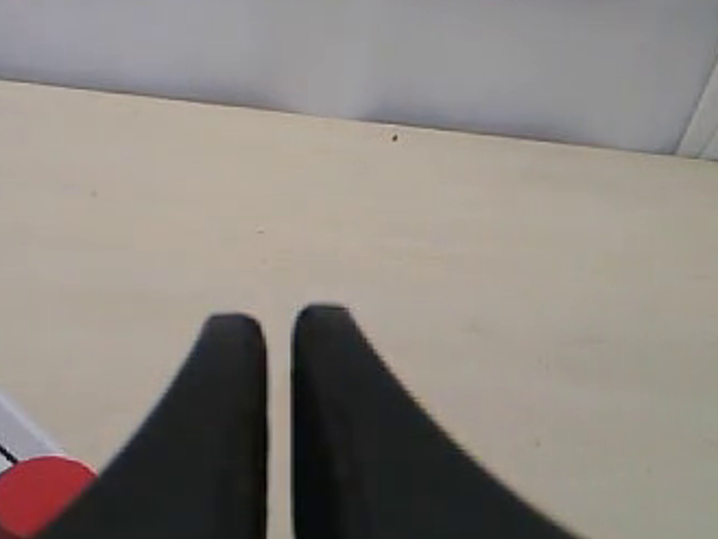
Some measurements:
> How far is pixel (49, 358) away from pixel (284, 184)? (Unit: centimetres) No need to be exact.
22
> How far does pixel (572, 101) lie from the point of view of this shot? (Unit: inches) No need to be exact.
30
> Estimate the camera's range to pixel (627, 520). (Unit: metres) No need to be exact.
0.45
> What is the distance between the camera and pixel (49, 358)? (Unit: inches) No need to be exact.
18
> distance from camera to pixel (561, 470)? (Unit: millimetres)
468
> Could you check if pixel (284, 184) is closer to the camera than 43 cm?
Nope
